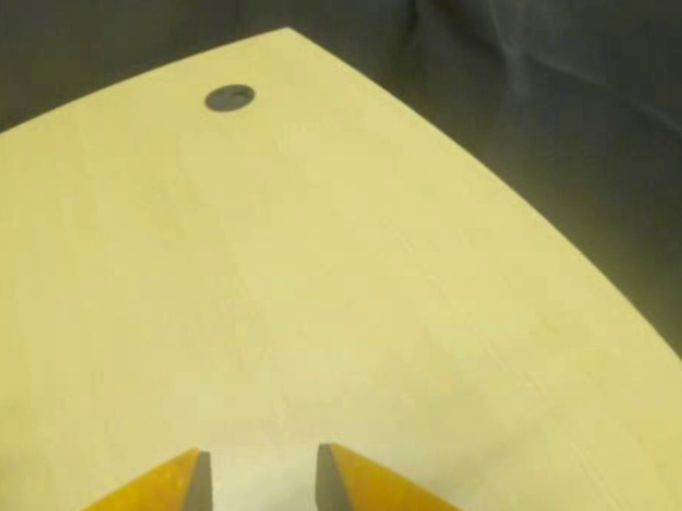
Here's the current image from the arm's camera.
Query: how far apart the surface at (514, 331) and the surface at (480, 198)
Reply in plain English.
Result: It's about 5 inches.
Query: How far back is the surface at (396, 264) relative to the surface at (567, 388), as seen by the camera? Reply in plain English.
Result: I'd say 3 inches.
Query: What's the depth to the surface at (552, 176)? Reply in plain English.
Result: The camera is 23 inches from the surface at (552, 176).
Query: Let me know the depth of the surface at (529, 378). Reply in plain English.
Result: About 11 inches.
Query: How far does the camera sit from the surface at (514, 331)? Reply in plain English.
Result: 12 inches.
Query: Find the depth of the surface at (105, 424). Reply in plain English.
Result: The surface at (105, 424) sits about 10 inches away.
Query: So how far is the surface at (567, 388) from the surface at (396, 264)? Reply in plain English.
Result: 6 inches
